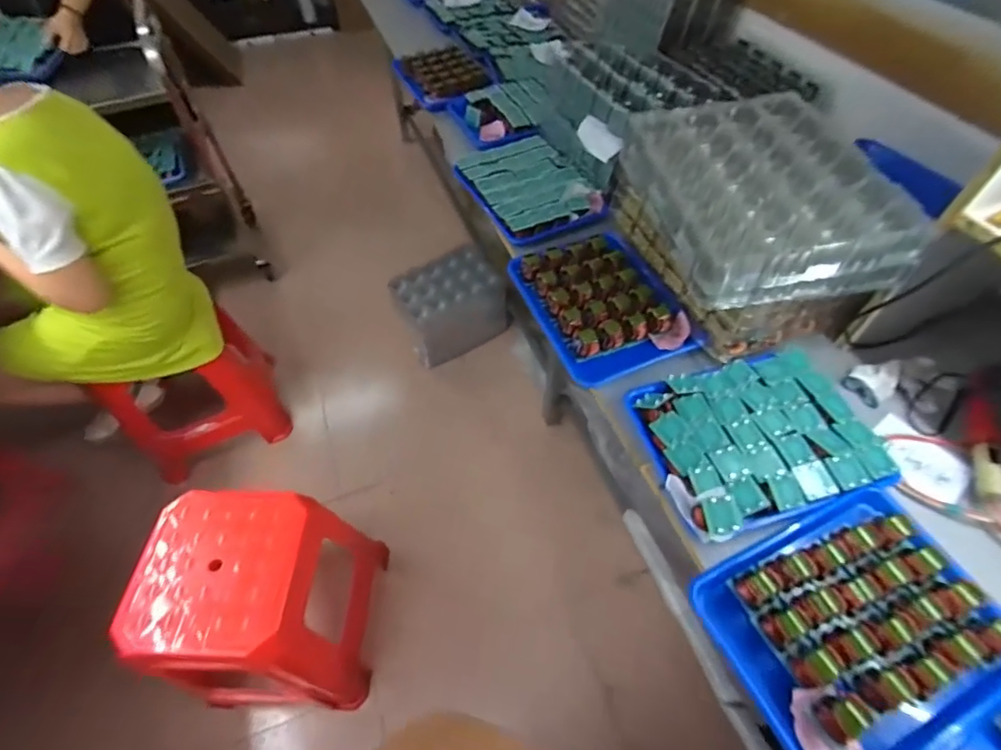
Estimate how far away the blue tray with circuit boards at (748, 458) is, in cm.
73.2
